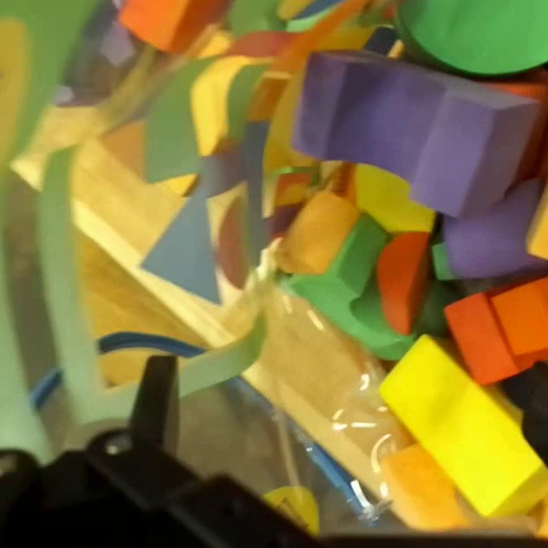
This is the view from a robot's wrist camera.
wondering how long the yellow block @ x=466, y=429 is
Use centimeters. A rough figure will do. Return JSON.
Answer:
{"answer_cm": 8}
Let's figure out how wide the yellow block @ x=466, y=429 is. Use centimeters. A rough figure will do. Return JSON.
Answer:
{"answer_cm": 4}
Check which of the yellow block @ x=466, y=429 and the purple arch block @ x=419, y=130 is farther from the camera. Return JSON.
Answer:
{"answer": "yellow block"}
